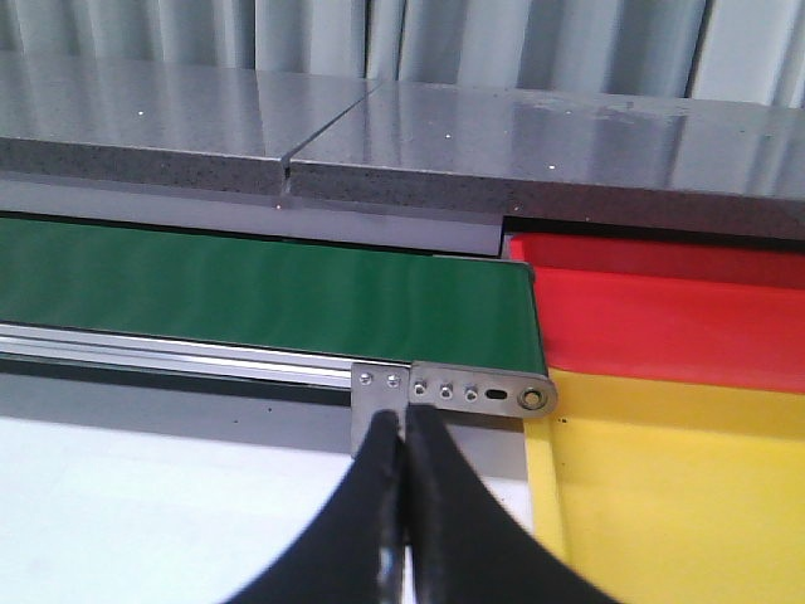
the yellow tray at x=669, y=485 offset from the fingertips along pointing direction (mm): 200
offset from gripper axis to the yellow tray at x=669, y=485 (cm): 15 right; 16 down
